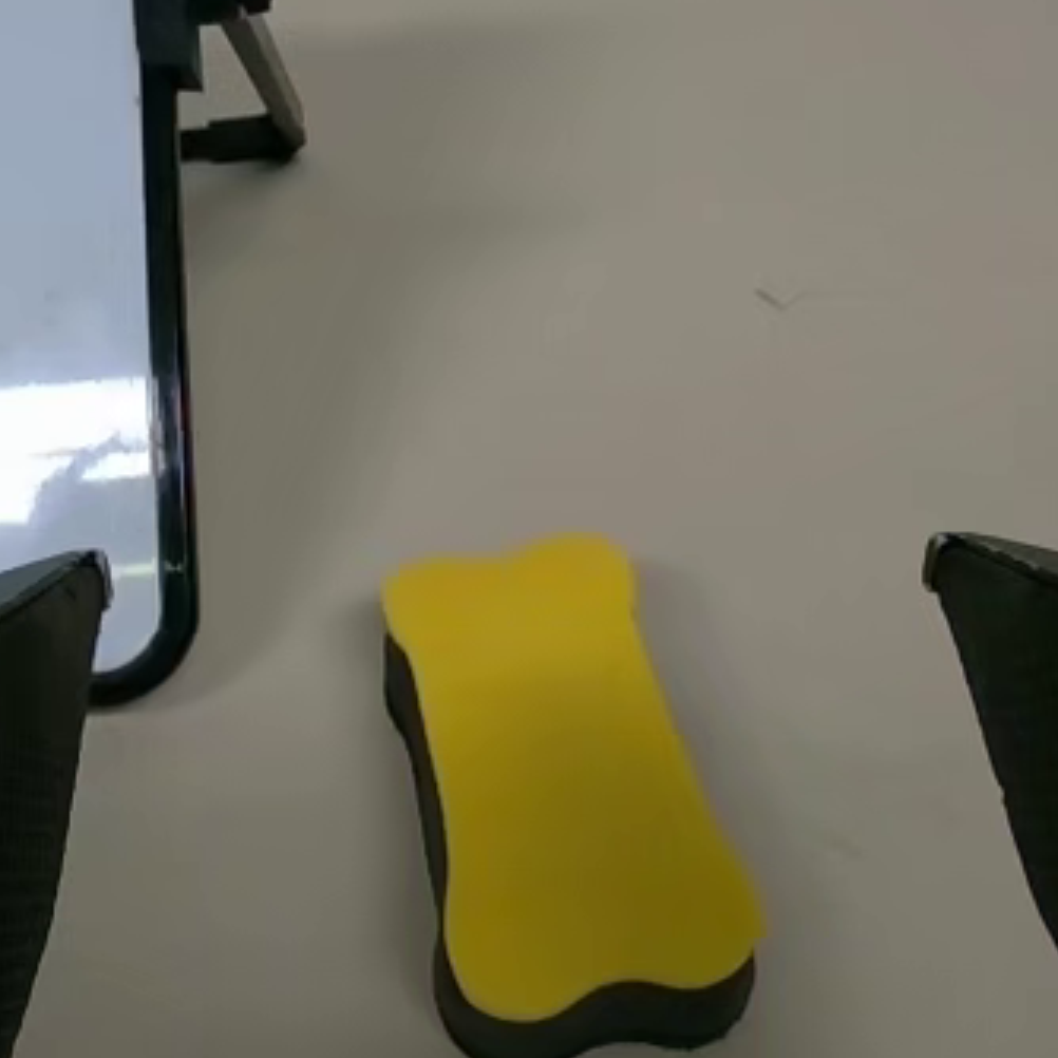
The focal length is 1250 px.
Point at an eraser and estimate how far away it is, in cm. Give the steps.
Pixel: (565, 796)
Edge pixels: (527, 545), (614, 1044)
Size in the image = √((614 - 527)² + (1044 - 545)²) = 507 px
Physical size ≈ 6.7 cm
Distance from the camera = focal length · physical size / size in the image = 1250 · 6.7 / 507 = 16.5 cm
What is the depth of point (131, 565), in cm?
18.9
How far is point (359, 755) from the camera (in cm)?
18.4
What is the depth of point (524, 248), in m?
0.262
